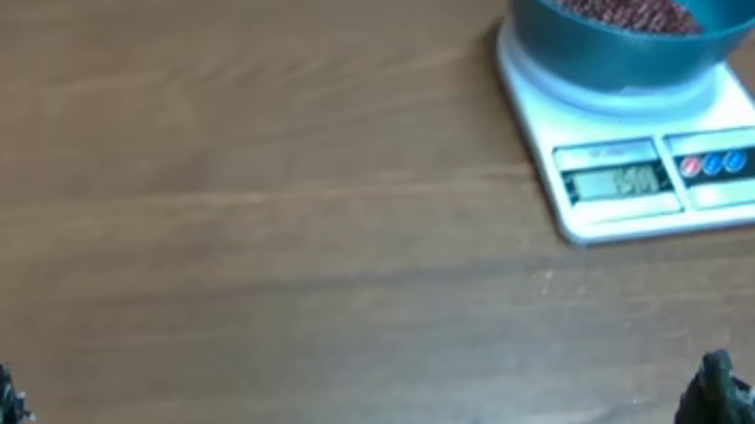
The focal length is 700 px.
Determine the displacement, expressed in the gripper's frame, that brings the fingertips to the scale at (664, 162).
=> 0.191 m right, then 0.120 m down, then 0.315 m forward.
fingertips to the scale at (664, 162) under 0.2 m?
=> No.
